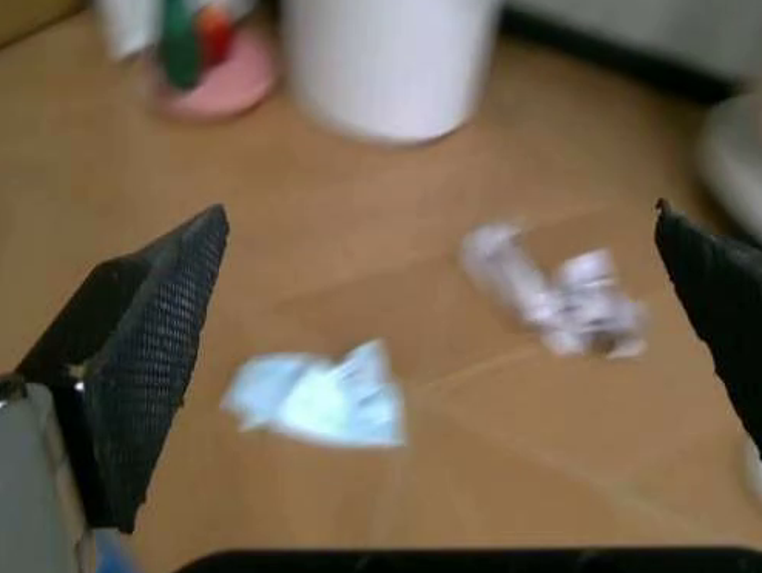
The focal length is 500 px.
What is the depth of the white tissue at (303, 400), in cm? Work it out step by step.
True span ≈ 17.6 cm
Edge pixels: (226, 408), (399, 392)
Apparent span = √((399 − 226)² + (408 − 392)²) = 174 px
Depth = focal length × true span ÷ apparent span = 500 × 17.6 ÷ 174 = 50.6 cm
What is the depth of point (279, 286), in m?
0.598
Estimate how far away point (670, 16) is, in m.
1.052
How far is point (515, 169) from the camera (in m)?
0.829
